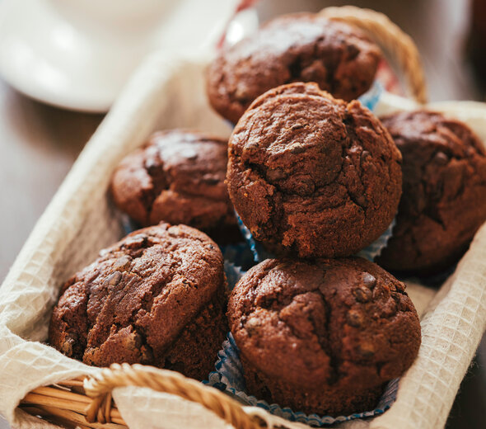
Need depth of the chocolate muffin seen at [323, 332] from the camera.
9.8 inches.
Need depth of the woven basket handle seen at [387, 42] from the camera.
14.5 inches.
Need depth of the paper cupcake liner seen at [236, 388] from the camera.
10.6 inches.
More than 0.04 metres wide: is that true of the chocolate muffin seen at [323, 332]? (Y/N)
Y.
